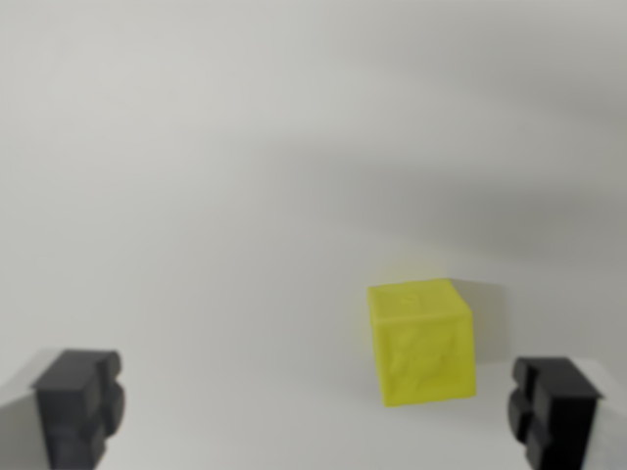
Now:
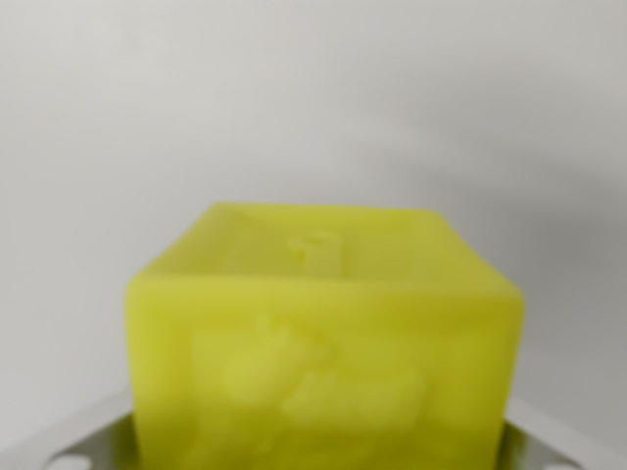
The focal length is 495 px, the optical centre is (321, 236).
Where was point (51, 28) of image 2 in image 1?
[150, 232]
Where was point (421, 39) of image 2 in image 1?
[492, 185]
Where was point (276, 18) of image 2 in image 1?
[353, 189]
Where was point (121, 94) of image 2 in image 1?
[220, 277]
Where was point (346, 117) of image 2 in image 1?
[429, 263]
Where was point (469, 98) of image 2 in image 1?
[546, 228]
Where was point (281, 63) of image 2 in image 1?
[362, 226]
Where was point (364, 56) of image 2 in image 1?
[440, 208]
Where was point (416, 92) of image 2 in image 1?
[494, 231]
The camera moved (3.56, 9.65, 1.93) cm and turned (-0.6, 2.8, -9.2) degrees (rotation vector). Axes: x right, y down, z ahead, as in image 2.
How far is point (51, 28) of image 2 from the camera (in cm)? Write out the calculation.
Match in image 1: (150, 232)
Lens distortion: small
Without the rotation = (150, 232) rotated by (0.6, -2.8, 9.2) degrees = (126, 197)
Disparity in y = 197 - 28 = 169 px
Pixels from centre = 197 - 236 = -39 px
Depth = (focal length * move down - pixels from centre * move ahead) / disparity = (495 * 9.65 - (-39) * 1.93) / 169 = (4776.75 - (-75.27)) / 169 = 4852.02 / 169 = 28.7 cm
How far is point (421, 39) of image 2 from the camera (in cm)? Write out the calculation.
Match in image 1: (492, 185)
Lens distortion: small
Without the rotation = (492, 185) rotated by (0.6, -2.8, 9.2) degrees = (472, 206)
Disparity in y = 206 - 39 = 167 px
Pixels from centre = 206 - 236 = -30 px
Depth = (focal length * move down - pixels from centre * move ahead) / disparity = (495 * 9.65 - (-30) * 1.93) / 167 = (4776.75 - (-57.9)) / 167 = 4834.65 / 167 = 28.9 cm
